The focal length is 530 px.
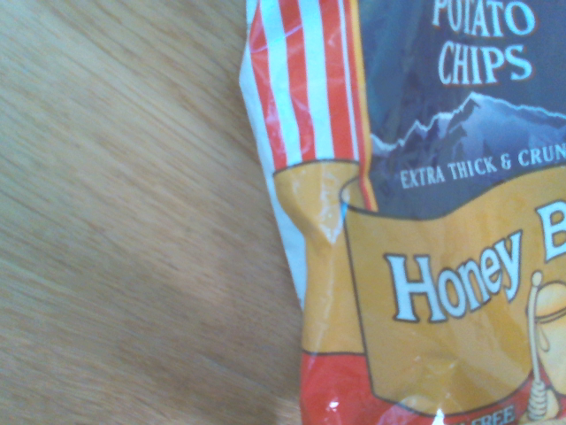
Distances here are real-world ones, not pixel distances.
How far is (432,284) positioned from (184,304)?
6.2 centimetres

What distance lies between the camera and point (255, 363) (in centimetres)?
15.0

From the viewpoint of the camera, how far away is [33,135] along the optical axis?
121 millimetres

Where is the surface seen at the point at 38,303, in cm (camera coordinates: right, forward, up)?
(-5.6, 12.3, -2.2)

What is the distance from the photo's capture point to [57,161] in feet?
0.406

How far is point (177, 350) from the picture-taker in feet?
0.456

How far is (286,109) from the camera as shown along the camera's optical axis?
11.7 centimetres

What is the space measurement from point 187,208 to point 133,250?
1.7cm

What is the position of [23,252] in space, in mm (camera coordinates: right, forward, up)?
(-58, 121, -10)

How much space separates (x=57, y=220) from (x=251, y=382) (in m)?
0.068

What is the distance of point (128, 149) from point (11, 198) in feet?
0.092

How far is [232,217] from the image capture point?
144mm

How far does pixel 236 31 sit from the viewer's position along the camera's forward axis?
0.142 meters

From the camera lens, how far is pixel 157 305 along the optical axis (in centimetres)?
13.6

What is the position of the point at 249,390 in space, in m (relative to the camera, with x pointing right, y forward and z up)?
(-0.010, 0.149, -0.051)

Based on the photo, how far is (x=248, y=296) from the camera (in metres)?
0.148
